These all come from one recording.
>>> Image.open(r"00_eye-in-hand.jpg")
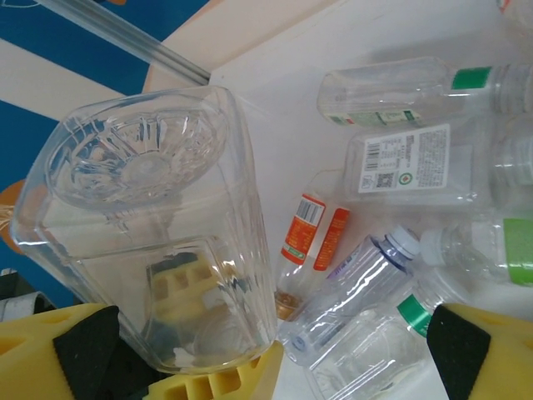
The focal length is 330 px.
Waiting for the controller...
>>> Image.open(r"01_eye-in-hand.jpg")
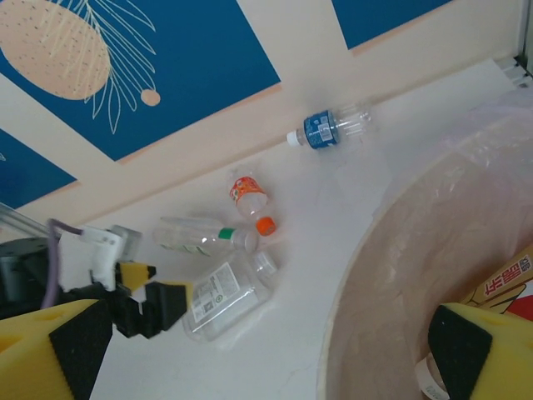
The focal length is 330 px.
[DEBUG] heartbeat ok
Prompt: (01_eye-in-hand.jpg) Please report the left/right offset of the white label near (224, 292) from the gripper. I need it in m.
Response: 0.065 to the left

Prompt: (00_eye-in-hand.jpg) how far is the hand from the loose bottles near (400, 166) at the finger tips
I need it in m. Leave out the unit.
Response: 0.257

